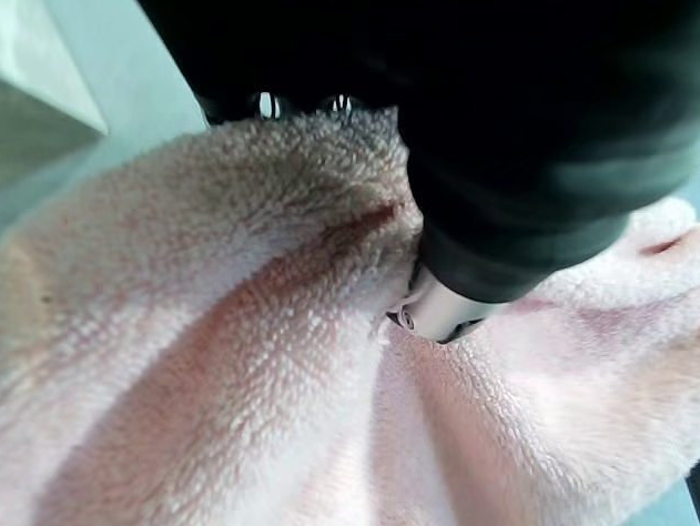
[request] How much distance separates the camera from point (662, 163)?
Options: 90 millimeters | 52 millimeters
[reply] 52 millimeters
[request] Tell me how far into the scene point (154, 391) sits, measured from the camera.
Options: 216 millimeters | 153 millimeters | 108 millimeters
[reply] 108 millimeters
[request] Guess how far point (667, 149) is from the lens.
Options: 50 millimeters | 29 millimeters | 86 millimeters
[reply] 50 millimeters
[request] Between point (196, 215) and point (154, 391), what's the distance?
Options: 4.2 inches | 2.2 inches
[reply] 2.2 inches
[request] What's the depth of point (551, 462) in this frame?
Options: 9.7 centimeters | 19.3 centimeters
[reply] 9.7 centimeters
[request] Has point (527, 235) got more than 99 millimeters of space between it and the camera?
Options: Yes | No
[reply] No
